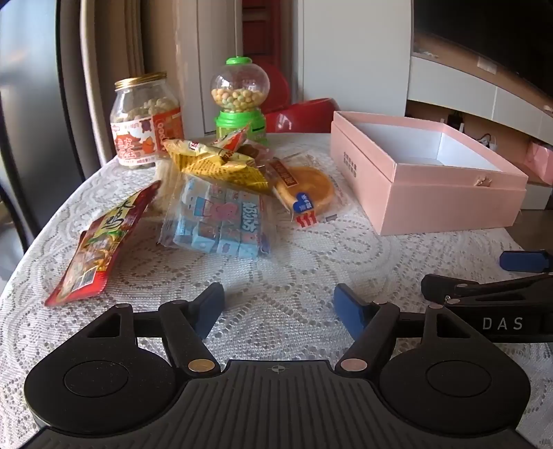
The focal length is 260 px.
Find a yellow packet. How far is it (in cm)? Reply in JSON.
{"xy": [194, 158], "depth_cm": 20.6}
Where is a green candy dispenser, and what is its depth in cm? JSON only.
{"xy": [241, 85], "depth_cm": 31.1}
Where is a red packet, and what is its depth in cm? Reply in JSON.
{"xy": [85, 276], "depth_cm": 13.4}
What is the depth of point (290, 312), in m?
0.15
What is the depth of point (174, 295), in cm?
16.0
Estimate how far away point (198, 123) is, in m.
0.72
